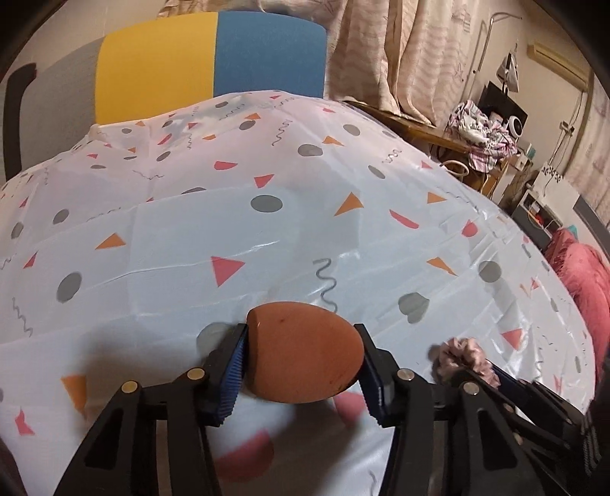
Operator: What's the distance to the spot at (305,128) from the camera position (cm)?
Robot: approximately 30.4 centimetres
Operator: What is the depth value of the spot at (289,402) (cm)?
Robot: approximately 8.8 centimetres
Operator: What depth does the camera see the spot at (443,213) at (cm)?
Robot: approximately 26.6 centimetres
Operator: Does the spot at (411,170) fall at a range of less than 20 centimetres from the camera?
Robot: no
Operator: The spot at (136,144) nearer to the lens than the spot at (303,382)?
Robot: no
Operator: Now find how far the spot at (303,382) is from the spot at (443,213). In cm, please.
Robot: approximately 28.6 centimetres
Operator: From this vantage point, how far off is the spot at (236,132) (cm)?
Robot: approximately 33.8 centimetres
Operator: how far apart the spot at (289,402) and the spot at (411,170)
In cm, please.
Robot: approximately 35.6 centimetres
